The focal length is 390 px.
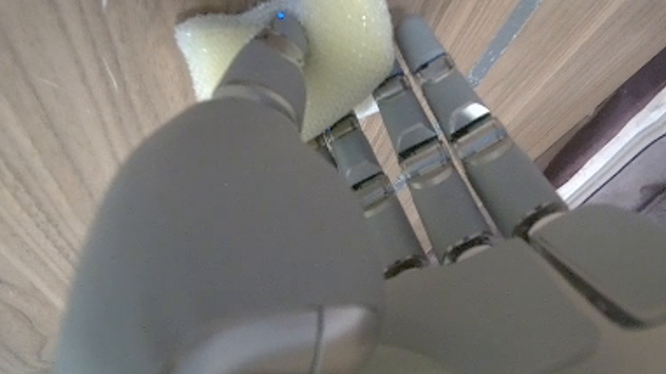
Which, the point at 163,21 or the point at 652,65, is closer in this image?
the point at 163,21

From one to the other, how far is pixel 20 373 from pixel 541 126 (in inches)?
14.30

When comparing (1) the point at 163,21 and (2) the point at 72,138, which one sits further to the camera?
(2) the point at 72,138

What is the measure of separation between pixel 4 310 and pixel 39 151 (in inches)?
4.27

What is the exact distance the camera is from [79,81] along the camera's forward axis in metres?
0.108

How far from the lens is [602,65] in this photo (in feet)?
0.716

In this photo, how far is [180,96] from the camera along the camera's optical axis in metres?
0.124

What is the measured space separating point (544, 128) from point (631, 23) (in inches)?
3.43

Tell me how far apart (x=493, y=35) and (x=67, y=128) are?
0.506ft

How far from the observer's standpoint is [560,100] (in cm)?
23.9

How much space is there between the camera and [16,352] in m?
0.233

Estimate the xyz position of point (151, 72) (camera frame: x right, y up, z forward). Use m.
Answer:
(-0.050, 0.030, 0.113)

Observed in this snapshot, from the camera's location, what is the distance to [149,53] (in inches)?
4.23

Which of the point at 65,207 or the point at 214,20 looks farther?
the point at 65,207

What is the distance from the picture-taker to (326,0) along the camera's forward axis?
0.105 metres

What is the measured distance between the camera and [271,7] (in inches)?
4.15

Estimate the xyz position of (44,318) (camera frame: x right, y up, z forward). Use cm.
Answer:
(-14.2, -6.0, 21.4)

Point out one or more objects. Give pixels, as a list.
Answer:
- sponge [339, 9]
